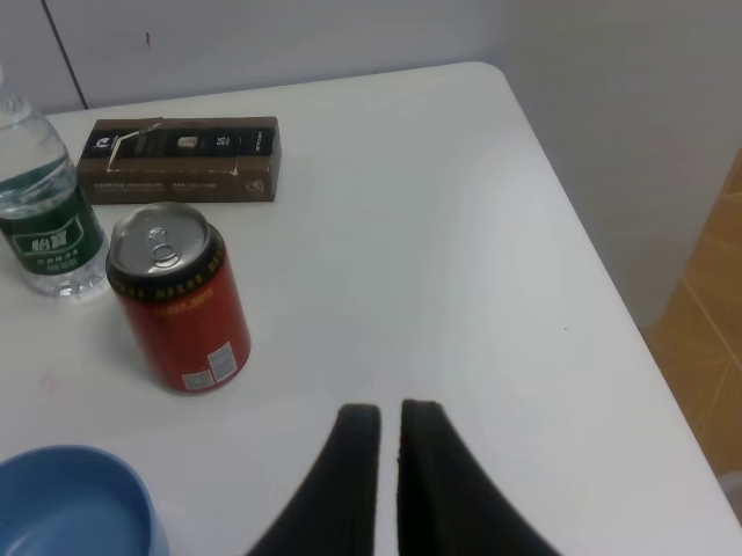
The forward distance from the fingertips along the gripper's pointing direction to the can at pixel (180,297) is 24.5 centimetres.
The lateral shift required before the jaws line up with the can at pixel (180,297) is 10.5 centimetres left.
